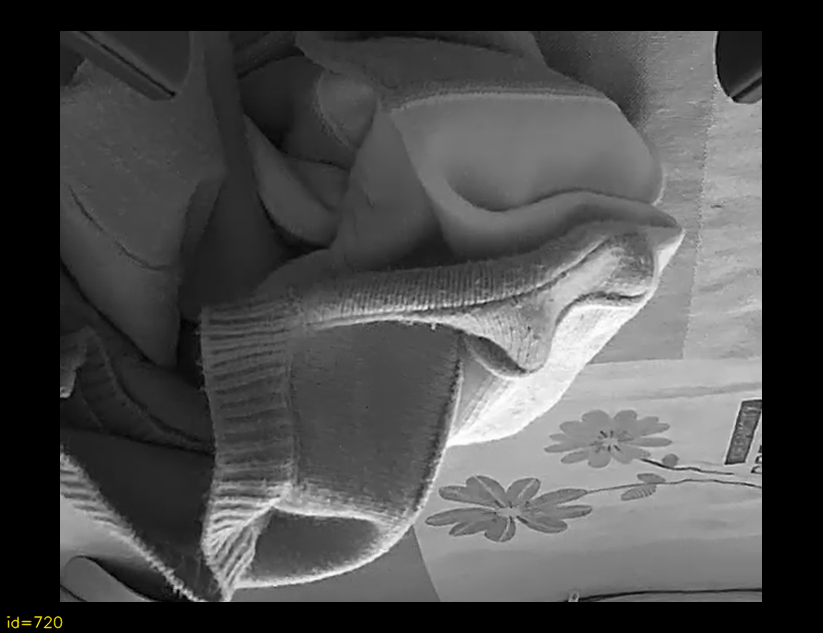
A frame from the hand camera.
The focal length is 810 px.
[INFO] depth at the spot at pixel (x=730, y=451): 466 millimeters
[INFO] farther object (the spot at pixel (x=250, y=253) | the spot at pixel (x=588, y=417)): the spot at pixel (x=588, y=417)
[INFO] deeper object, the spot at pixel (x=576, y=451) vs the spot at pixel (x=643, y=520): the spot at pixel (x=643, y=520)
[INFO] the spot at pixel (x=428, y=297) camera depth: 217 millimeters
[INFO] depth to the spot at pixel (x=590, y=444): 460 millimeters
